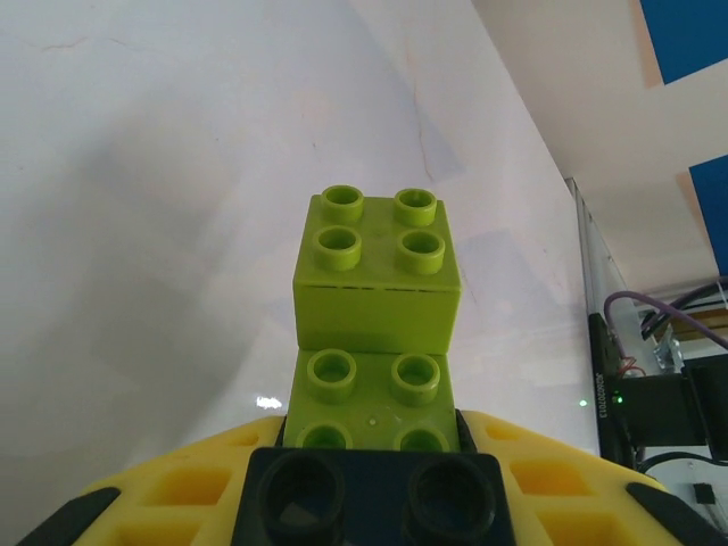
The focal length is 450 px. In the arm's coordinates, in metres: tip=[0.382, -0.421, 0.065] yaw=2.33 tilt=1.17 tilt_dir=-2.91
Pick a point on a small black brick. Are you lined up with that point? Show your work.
Small black brick: at (375, 495)
Going straight down, the gripper lands at: (372, 438)
Error right in the image ≈ -0.026 m
Error up in the image ≈ -0.011 m
Image right, in the arm's axes = (cos(yaw), sin(yaw)) = (cos(2.33), sin(2.33)) = (-0.688, 0.725)
Image up, in the arm's axes = (-sin(yaw), cos(yaw)) = (-0.725, -0.688)
Move = error right · image right + error up · image up = -0.026 · (-0.688, 0.725) + (-0.011) · (-0.725, -0.688) = (0.026, -0.011) m
Target = tip + move = (0.382, -0.421) + (0.026, -0.011) = (0.408, -0.432) m
Length of the move = √(0.026² + (-0.011)²) = 0.028 m
Lined up (within 0.02 m)? 0.028 ≥ 0.02, so no
